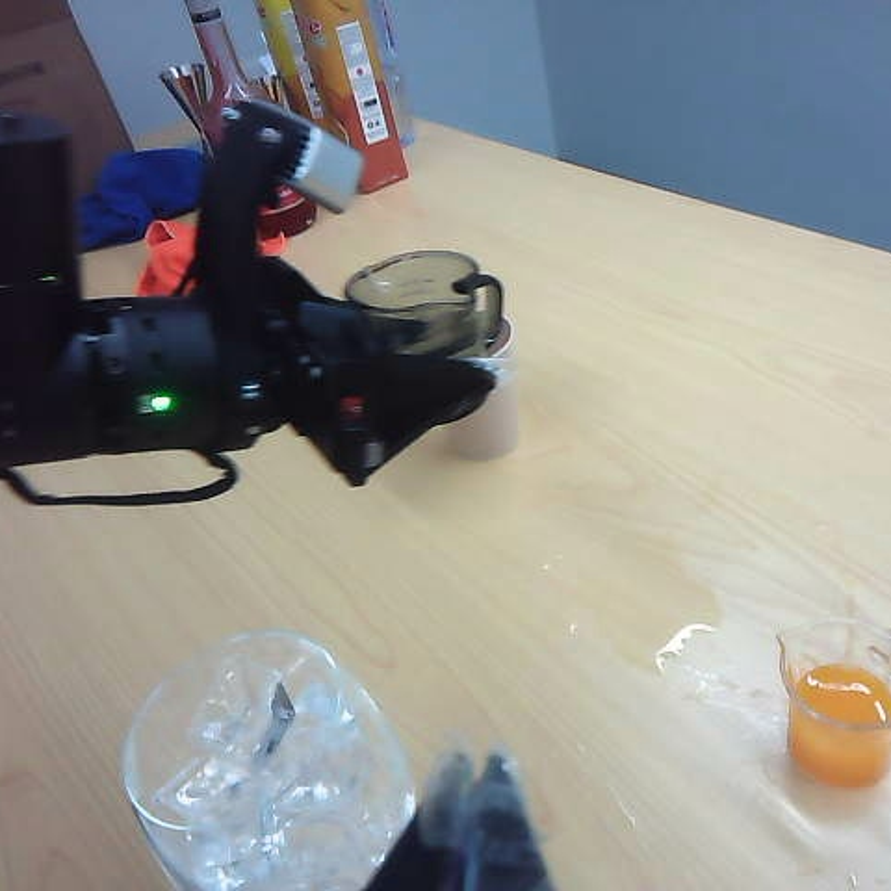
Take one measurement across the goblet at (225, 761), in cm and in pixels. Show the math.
True size ≈ 8.5 cm
Edges: (121, 761), (405, 761)
Apparent size = 405 - 121 = 284 px
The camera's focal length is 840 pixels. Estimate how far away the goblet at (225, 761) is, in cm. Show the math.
Distance = focal length * true size / apparent size = 840 * 8.5 / 284 = 25.1 cm
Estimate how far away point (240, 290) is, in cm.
30.4
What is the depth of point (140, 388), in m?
0.293
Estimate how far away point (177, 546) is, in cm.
60.1
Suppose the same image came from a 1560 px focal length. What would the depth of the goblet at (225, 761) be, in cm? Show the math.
Distance = focal length * true size / apparent size = 1560 * 8.5 / 284 = 46.7 cm
